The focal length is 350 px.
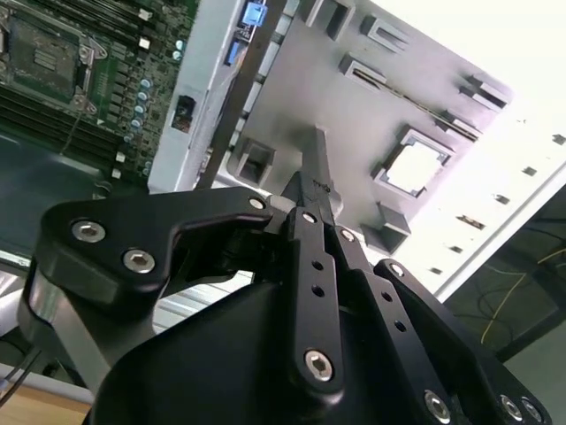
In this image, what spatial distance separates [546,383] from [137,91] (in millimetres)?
2054

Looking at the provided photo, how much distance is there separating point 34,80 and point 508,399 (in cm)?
41.0

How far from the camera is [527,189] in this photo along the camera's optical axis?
38.6 centimetres

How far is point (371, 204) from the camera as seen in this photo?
0.399 metres

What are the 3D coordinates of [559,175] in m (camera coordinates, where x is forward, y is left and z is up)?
(0.373, -0.300, 0.037)

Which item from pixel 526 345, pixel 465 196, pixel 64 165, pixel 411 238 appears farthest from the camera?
pixel 526 345

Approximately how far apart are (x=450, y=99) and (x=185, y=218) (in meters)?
0.324

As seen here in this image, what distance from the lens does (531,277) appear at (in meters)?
1.475

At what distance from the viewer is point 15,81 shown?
0.326 m

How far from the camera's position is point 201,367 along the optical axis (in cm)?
6.2

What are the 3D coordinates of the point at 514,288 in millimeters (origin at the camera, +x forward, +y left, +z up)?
(1516, -1017, -342)

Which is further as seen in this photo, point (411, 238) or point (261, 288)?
point (411, 238)

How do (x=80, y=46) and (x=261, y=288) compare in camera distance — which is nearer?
(x=261, y=288)

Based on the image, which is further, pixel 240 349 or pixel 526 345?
pixel 526 345

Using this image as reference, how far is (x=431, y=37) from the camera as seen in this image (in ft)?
1.008

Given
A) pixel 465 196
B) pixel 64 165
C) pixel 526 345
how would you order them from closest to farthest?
pixel 64 165 → pixel 465 196 → pixel 526 345

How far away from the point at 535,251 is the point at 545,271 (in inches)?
4.62

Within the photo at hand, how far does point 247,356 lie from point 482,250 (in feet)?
1.463

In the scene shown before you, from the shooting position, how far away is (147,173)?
36.6cm

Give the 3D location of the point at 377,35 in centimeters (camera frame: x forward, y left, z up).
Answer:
(28.7, -7.9, 14.3)

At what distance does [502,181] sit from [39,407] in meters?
1.144

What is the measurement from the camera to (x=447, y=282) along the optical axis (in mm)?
462

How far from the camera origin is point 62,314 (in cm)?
7.2
